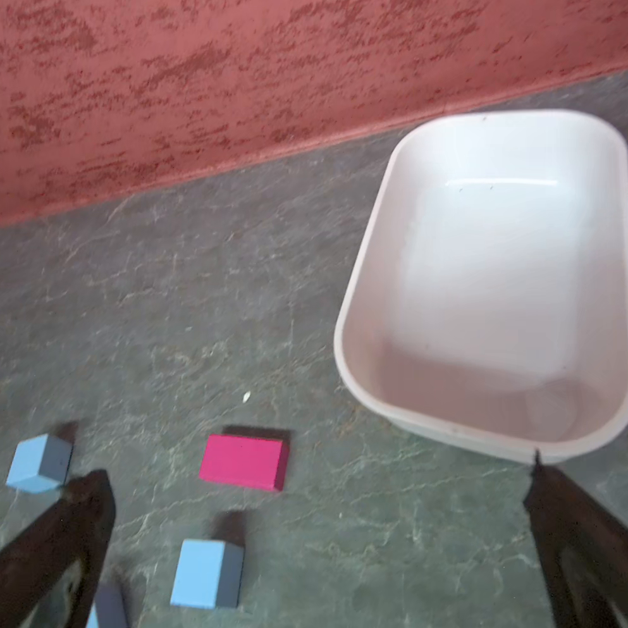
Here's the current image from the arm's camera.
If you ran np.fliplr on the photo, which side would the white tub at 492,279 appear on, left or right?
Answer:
left
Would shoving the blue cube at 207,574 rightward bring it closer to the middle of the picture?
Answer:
yes
